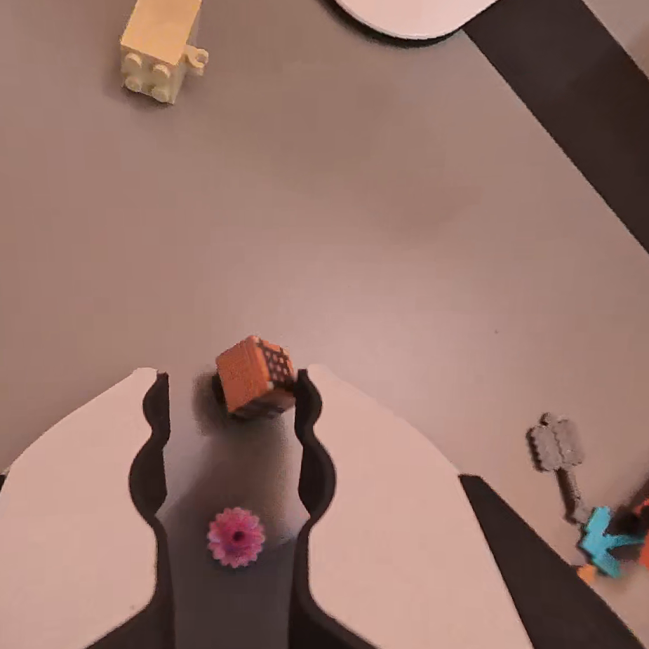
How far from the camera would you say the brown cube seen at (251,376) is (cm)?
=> Depth: 13.8 centimetres.
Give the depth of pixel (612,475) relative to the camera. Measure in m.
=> Somewhere near 0.182 metres.
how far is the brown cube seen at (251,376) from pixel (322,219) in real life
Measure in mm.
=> I get 62 millimetres.
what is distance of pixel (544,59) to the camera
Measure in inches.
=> That's 8.8 inches.
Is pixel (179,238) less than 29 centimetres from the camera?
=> yes
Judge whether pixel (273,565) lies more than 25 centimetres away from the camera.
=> no
